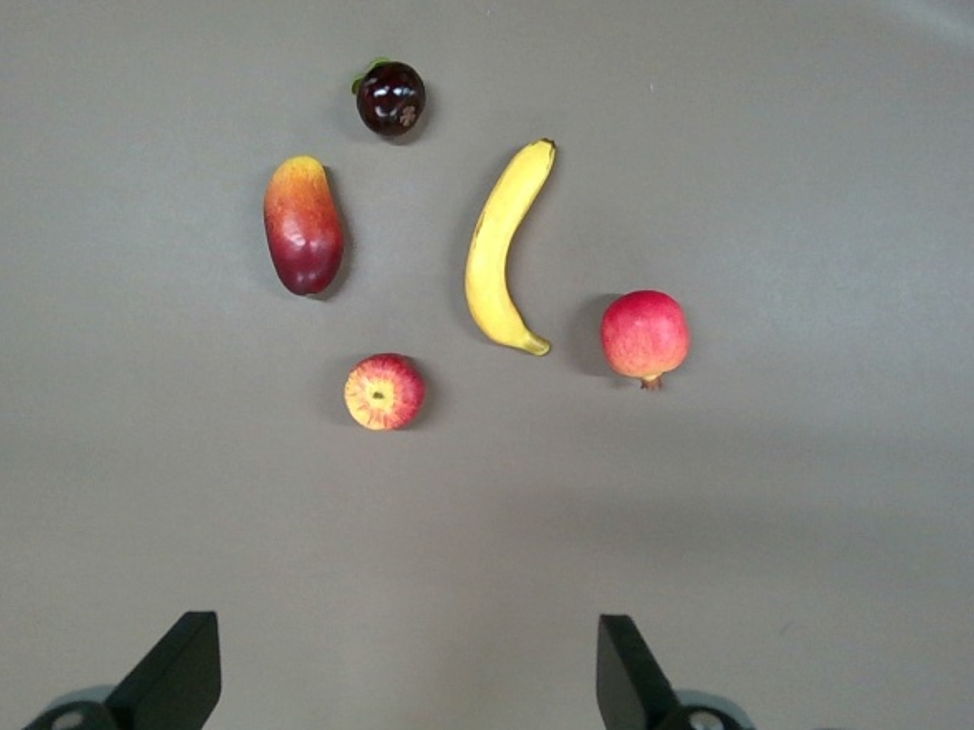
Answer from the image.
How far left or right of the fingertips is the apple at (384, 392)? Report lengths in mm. For the apple at (384, 392): 47 millimetres to the left.
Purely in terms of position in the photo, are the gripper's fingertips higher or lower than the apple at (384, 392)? The gripper's fingertips are lower in the photo.
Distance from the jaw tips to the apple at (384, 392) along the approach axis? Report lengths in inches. Roughly 16.0 inches.
